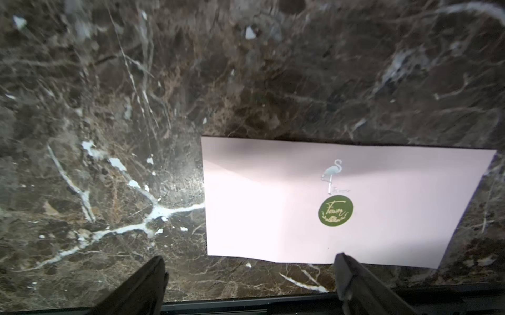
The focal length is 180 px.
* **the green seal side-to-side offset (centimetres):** 7.6 to the right
